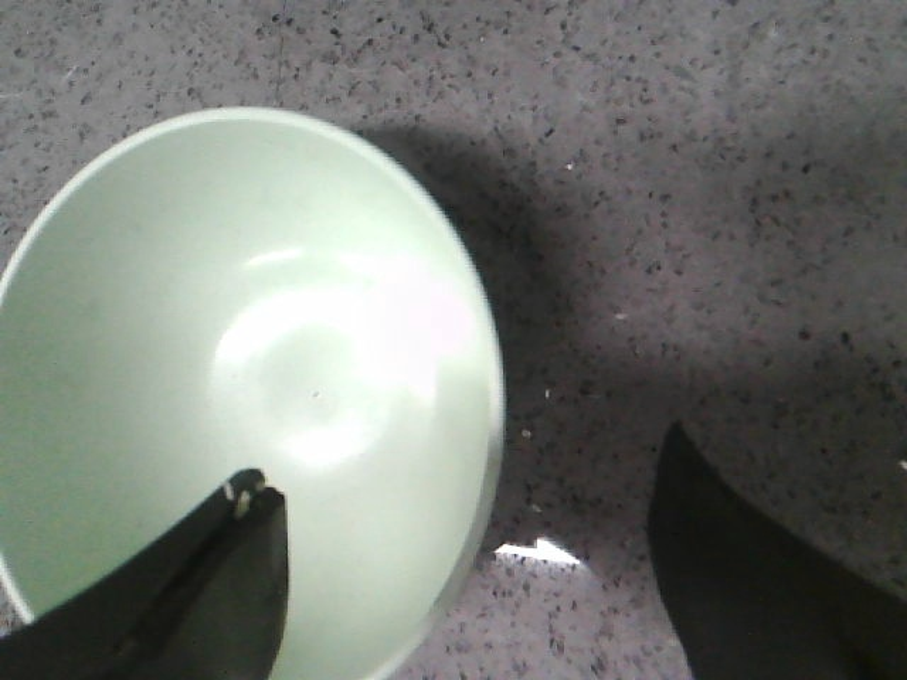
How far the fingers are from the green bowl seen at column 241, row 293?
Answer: That's about 11.9 centimeters.
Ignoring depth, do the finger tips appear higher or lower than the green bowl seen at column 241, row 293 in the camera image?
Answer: In the camera image, the finger tips appear lower than the green bowl seen at column 241, row 293.
